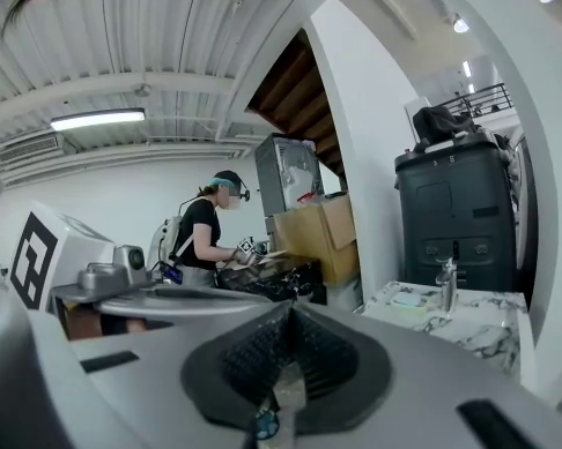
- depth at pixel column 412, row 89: 1.94 meters.
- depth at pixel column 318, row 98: 1.76 meters.
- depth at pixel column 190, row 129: 2.49 meters.
